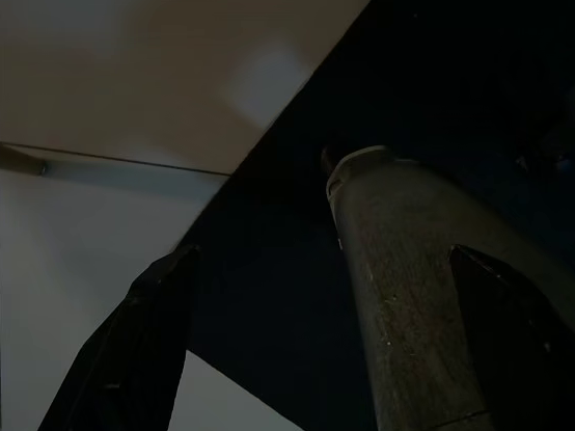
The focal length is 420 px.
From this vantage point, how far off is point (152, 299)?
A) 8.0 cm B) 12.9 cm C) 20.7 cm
A
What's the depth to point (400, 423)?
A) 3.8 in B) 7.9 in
A
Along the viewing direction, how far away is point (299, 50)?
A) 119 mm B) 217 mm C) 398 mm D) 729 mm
C
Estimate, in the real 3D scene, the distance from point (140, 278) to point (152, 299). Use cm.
1.0 cm.
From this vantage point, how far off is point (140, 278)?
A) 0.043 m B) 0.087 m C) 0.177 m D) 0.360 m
B
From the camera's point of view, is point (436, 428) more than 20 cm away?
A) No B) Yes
A
